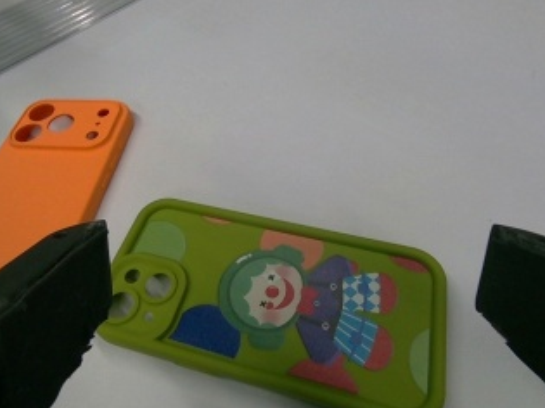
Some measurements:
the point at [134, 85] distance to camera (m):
0.275
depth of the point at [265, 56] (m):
0.288
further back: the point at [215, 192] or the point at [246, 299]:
point at [215, 192]
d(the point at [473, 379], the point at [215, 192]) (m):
0.150
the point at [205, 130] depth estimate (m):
0.244
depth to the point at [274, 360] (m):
0.151
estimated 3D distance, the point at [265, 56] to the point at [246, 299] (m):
0.198
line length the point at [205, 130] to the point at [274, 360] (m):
0.151
